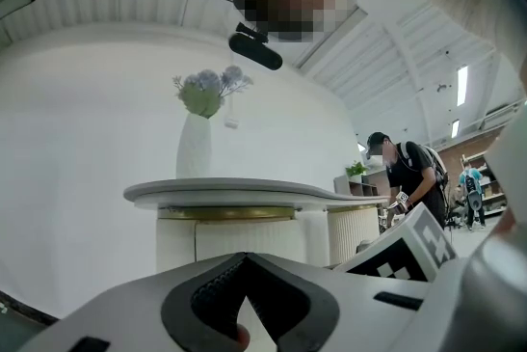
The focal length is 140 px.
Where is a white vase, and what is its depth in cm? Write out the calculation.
Pixel: (195, 142)
Edge pixels: (179, 145), (210, 145)
Span in the image = 210 − 179 = 31 px
Actual span ≈ 6.4 cm
Depth = focal length × actual span ÷ span in the image = 140 × 6.4 ÷ 31 = 28.9 cm
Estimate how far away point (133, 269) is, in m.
0.52
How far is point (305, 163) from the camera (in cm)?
116.7
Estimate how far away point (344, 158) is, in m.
1.51
